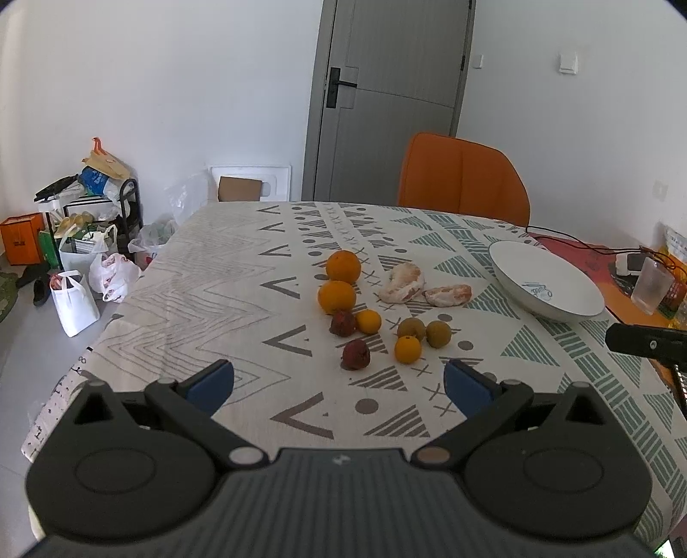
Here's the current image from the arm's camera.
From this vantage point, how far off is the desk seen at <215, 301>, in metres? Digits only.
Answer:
0.326
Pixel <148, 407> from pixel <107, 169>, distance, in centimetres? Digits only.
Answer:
189.7
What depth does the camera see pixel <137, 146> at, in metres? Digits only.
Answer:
1.442
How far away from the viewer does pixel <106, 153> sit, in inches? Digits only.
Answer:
54.2
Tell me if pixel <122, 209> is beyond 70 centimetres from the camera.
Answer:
Yes
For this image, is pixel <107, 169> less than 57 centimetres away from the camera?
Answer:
No
